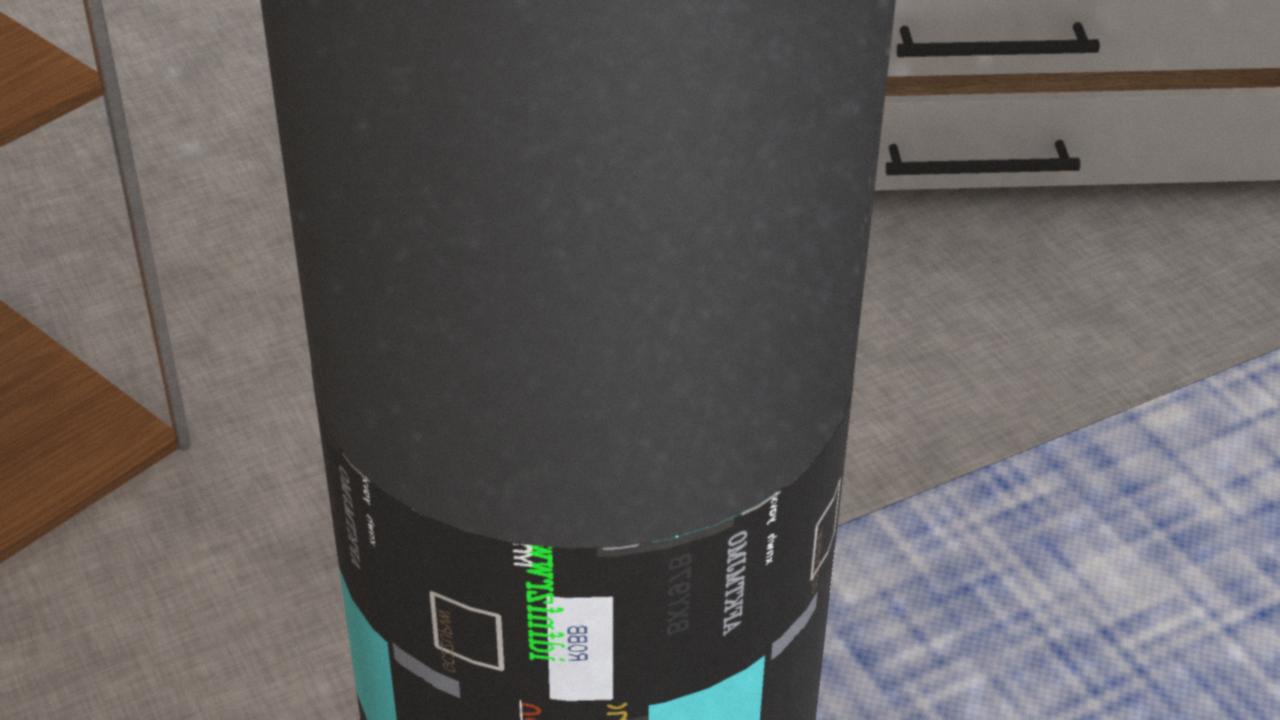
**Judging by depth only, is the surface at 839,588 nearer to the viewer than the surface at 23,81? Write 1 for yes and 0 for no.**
1

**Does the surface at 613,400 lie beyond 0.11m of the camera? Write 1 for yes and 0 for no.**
1

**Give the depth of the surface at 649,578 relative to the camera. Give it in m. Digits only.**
0.290

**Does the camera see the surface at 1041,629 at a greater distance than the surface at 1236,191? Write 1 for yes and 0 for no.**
0

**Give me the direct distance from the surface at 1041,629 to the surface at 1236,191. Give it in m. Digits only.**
1.307

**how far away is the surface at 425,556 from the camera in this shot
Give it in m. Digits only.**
0.294

